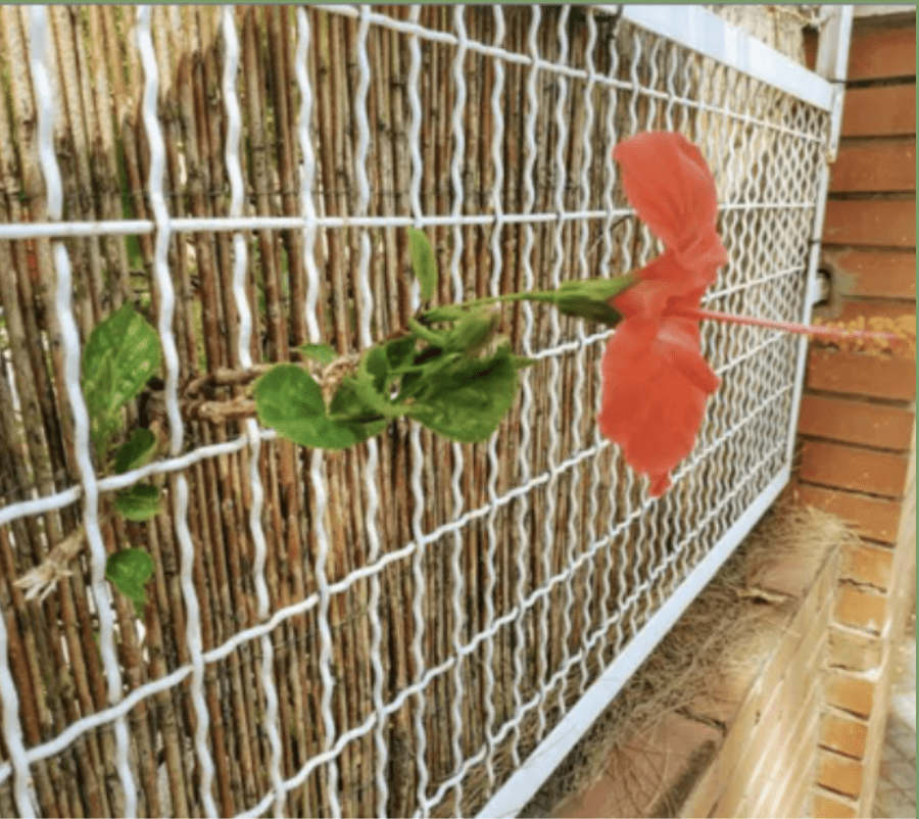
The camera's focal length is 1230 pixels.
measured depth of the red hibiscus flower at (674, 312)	42.2 cm.
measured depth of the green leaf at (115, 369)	44.4 cm.
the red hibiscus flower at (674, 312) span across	11.9 cm.
